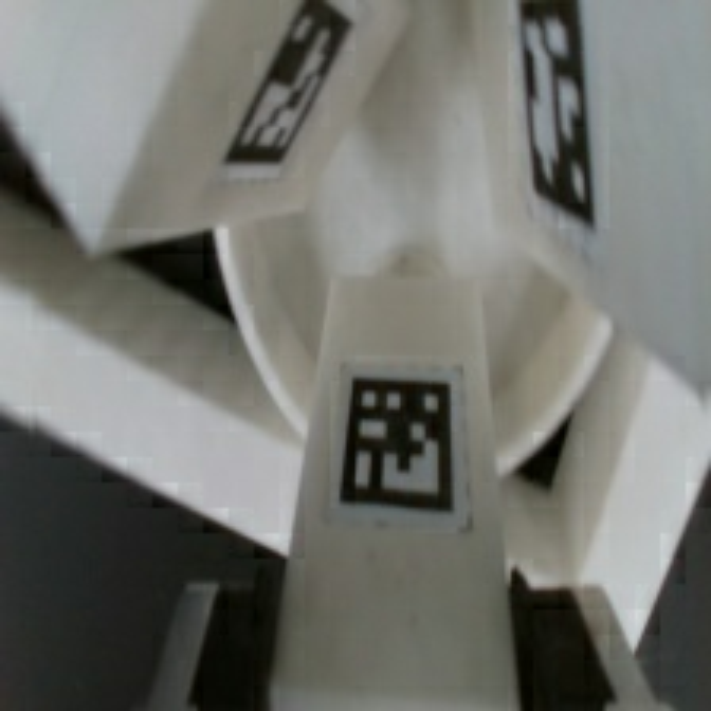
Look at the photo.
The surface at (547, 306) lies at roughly 13.8 cm from the camera.
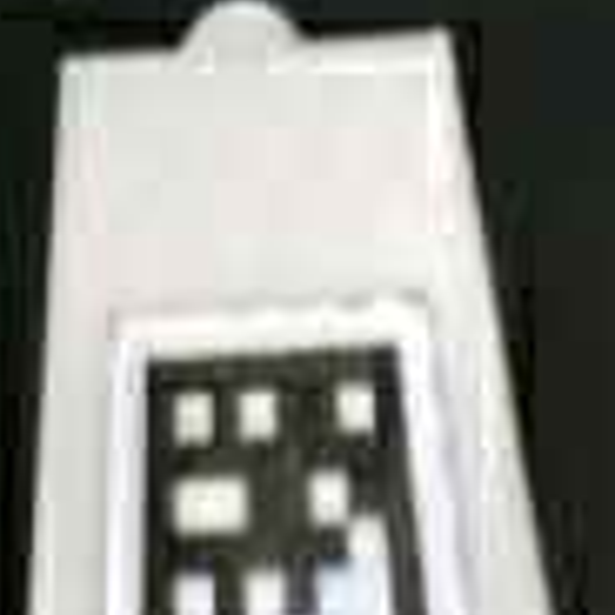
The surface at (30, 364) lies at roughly 14.6 cm from the camera.
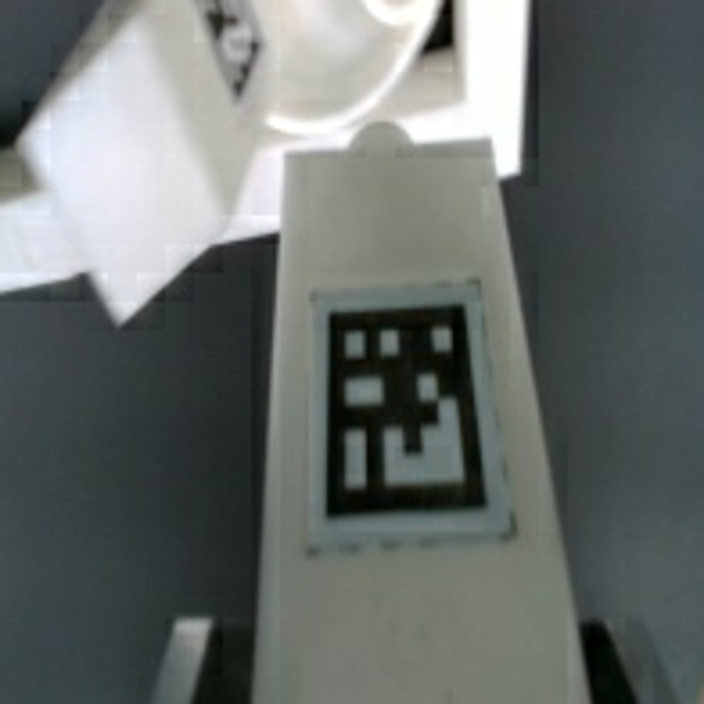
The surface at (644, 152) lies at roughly 24.3 cm from the camera.
